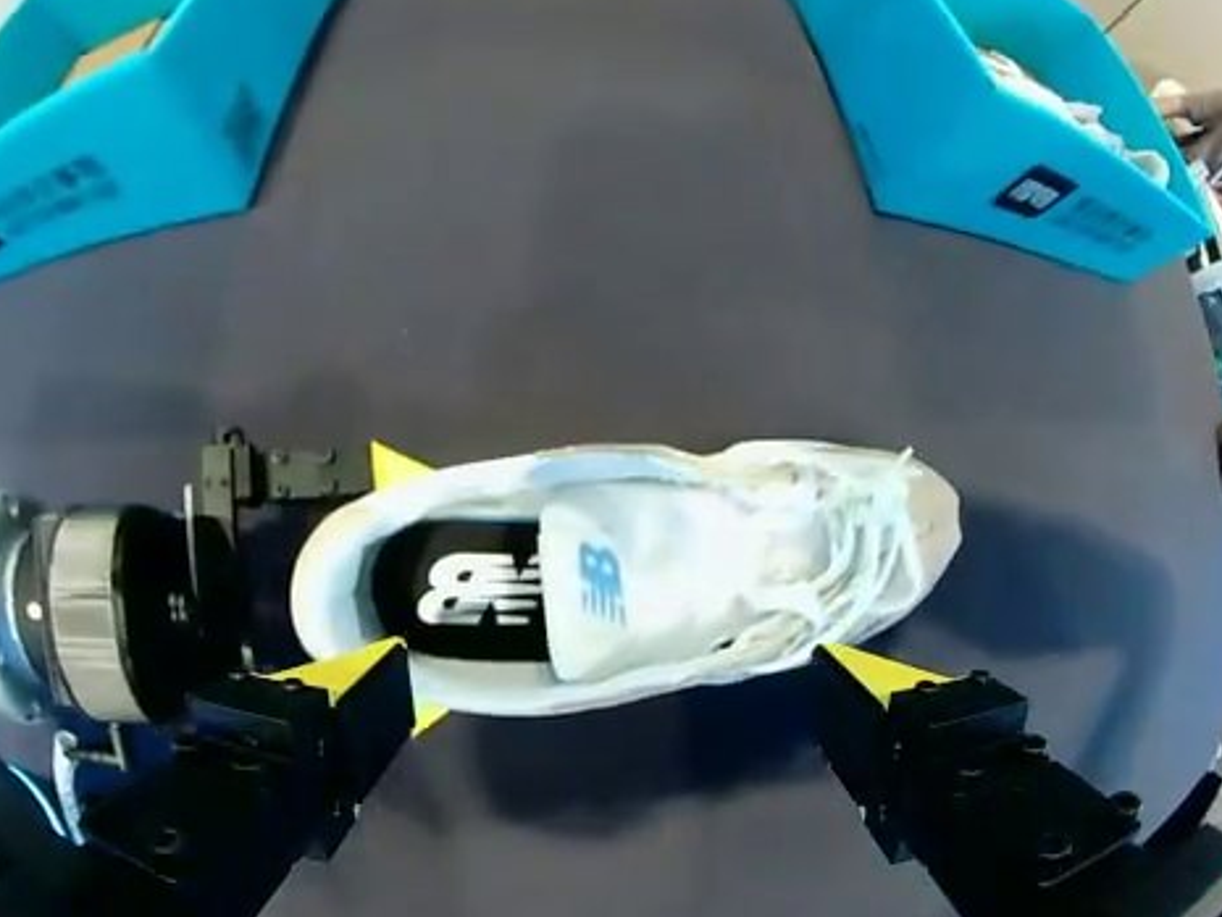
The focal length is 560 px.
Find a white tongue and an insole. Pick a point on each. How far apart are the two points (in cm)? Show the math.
White tongue: at (647, 563), depth ≈ 17.0 cm
Insole: at (455, 584), depth ≈ 21.0 cm
Difference across the image ≈ 7.6 cm
Depth difference = 21.0 - 17.0 = 4.0 cm
Total distance = √(difference across the image² + depth difference²) = √(7.6² + 4.0²) = 8.6 cm
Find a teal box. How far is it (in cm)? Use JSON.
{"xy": [923, 98], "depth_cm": 24.5}
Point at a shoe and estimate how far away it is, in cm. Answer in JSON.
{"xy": [571, 579], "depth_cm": 16.2}
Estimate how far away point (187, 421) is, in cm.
24.1
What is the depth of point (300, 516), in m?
0.243
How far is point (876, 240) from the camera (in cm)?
31.9
